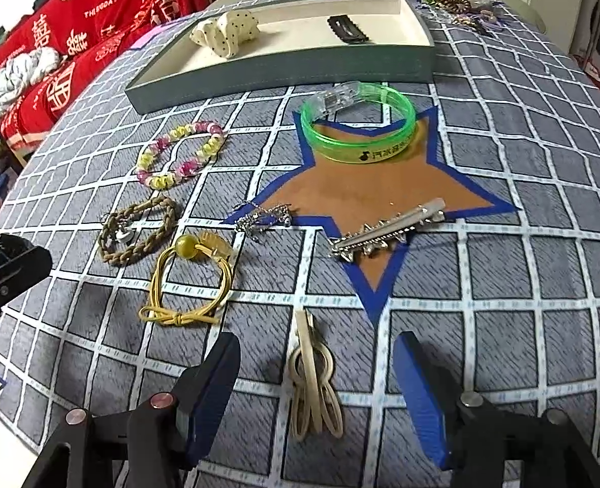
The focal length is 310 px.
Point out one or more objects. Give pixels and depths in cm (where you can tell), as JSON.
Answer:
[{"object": "beige hair clip", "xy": [311, 371], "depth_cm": 12.5}, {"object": "silver chain", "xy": [265, 217]}, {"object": "spiked silver clip", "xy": [387, 231], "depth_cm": 14.9}, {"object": "green bangle", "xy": [357, 129]}]

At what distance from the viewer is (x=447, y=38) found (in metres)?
0.271

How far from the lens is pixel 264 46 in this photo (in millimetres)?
303

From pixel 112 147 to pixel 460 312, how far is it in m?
0.319

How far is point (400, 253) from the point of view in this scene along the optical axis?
0.147 metres

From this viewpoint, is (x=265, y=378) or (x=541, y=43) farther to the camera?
(x=541, y=43)

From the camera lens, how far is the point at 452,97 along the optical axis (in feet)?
0.684

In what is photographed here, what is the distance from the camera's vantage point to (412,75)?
218mm

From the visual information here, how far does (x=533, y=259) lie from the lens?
129 mm

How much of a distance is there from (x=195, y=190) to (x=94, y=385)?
0.139 meters

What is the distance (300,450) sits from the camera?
0.360ft

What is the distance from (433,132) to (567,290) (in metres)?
0.131

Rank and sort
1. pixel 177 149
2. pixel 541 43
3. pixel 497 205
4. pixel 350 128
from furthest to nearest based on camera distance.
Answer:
pixel 541 43
pixel 177 149
pixel 350 128
pixel 497 205

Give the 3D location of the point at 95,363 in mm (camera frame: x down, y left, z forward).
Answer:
(68, 122, 146)

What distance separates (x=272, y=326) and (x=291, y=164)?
0.103 m

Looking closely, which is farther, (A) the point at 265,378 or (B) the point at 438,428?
(A) the point at 265,378

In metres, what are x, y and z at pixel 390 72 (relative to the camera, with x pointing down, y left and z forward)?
(-0.141, -0.072, 0.220)

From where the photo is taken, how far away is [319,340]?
13.3cm
